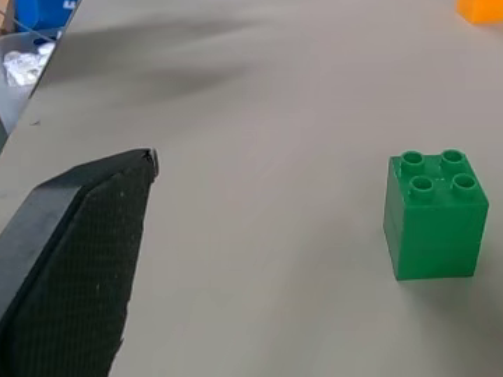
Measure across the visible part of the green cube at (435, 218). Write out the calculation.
Actual size ≈ 4.8 cm
Endpoints: (433, 156), (438, 278)
Size in the image = √((438 − 433)² + (278 − 156)²) = 122 px
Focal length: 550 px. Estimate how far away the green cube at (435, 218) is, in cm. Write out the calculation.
Depth = focal length × actual size / size in the image = 550 × 4.8 / 122 = 21.6 cm
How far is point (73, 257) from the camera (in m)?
0.069
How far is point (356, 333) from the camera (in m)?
0.194
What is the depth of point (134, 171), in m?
0.090
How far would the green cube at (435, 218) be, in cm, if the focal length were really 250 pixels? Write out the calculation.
Depth = focal length × actual size / size in the image = 250 × 4.8 / 122 = 9.8 cm
